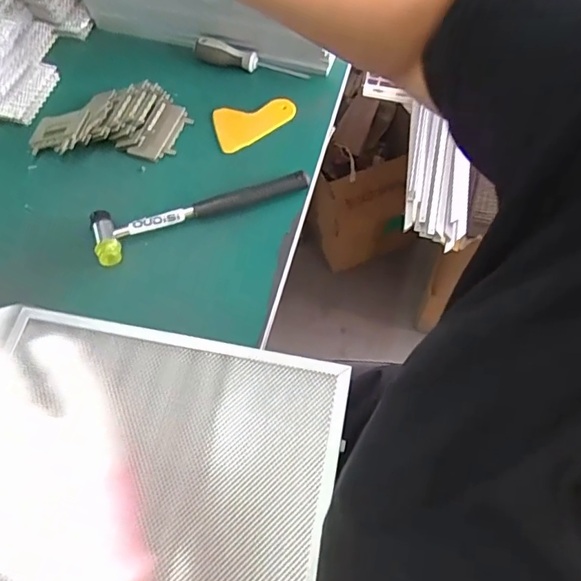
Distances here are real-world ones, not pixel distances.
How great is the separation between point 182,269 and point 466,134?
35.5 cm

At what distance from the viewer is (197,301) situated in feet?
2.033

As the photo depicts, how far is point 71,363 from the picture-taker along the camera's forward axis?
0.271m

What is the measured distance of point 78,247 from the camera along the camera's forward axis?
58.2cm

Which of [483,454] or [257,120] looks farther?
[257,120]

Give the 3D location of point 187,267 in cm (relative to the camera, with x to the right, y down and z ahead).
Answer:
(-12.0, -2.7, 59.9)

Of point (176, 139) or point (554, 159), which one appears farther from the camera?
point (176, 139)

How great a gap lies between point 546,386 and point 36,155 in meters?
0.603

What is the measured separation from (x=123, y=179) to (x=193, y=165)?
0.085 meters

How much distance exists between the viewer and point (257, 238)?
0.605 metres

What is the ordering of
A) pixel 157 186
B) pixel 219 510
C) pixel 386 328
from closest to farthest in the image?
pixel 219 510 < pixel 157 186 < pixel 386 328

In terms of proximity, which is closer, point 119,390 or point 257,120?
point 119,390

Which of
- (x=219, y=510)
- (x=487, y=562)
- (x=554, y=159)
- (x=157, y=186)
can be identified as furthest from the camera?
(x=157, y=186)

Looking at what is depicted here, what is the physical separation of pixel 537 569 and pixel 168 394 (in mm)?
353

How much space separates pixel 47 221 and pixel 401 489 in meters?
0.495

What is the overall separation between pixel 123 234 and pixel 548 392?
1.472 ft

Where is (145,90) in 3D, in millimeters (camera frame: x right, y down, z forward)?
(-177, -244, 630)

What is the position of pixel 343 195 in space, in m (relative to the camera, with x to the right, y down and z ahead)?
(0.125, -0.225, 1.242)

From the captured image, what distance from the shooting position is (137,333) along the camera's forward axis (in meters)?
0.504

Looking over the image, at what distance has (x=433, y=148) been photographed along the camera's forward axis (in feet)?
2.259

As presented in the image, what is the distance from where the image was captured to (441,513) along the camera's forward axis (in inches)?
10.34

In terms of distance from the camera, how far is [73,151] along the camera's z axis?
613 millimetres

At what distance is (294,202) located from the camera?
588 millimetres
